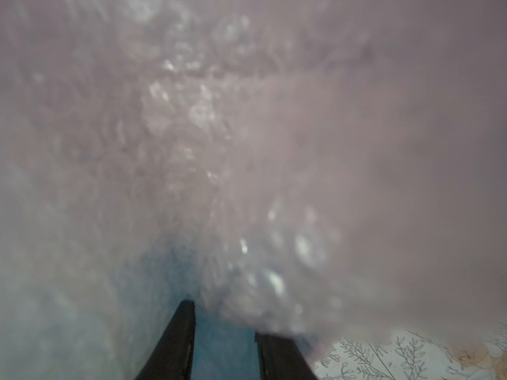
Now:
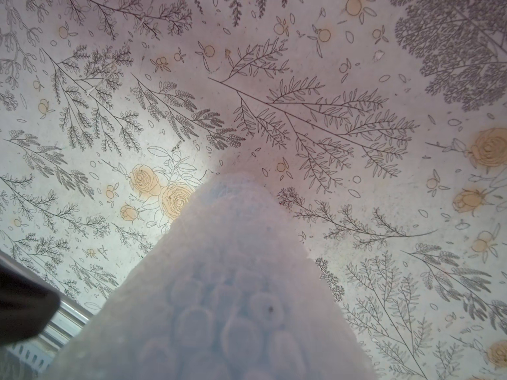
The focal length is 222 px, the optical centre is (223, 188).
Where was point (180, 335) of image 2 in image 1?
moved
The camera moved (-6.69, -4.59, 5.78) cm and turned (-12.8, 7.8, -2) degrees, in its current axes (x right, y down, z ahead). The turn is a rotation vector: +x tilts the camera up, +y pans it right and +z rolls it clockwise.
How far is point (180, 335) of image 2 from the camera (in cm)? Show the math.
Same point in image 1: it moved, so can't triangulate
Depth ≈ 6.6 cm
